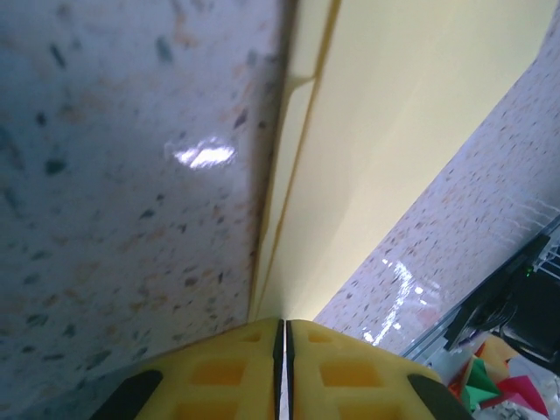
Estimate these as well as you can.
How far is the paper at <394, 131> from the end effector fingertips in meters?
about 0.060 meters

